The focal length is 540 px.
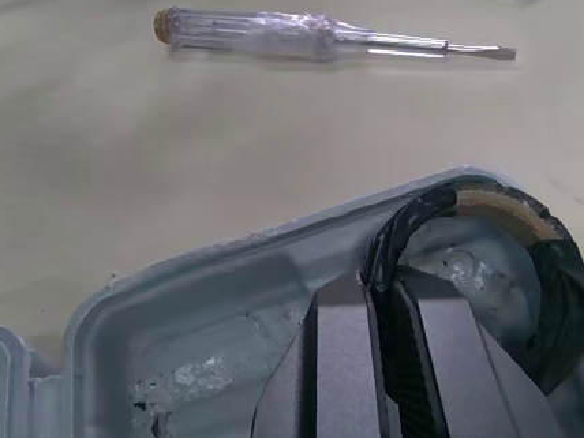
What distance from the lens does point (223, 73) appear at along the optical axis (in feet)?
0.698

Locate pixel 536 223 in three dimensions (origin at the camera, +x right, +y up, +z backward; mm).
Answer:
(45, -1, -96)

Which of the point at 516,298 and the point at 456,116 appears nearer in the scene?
the point at 516,298

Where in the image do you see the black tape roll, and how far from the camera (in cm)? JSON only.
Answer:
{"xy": [557, 279], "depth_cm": 9.3}

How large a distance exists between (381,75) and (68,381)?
139 mm

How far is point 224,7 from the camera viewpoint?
232 millimetres

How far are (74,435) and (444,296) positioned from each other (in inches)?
3.62

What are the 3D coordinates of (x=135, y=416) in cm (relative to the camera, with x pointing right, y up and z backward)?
(-4.0, -5.1, -13.7)

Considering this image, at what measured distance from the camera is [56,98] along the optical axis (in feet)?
0.762

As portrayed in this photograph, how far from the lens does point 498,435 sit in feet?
0.189

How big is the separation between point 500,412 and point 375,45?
159 mm

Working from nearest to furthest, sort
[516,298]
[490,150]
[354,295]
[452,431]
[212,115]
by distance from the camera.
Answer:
[452,431], [354,295], [516,298], [490,150], [212,115]

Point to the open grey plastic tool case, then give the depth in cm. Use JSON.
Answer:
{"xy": [158, 360], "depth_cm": 14.4}

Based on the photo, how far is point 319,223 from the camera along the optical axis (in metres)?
0.133

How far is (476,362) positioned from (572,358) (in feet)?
0.125

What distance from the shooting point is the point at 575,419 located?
10.9 centimetres

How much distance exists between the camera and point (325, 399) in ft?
0.207

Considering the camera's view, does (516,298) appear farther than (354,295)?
Yes

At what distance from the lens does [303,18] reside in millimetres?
195
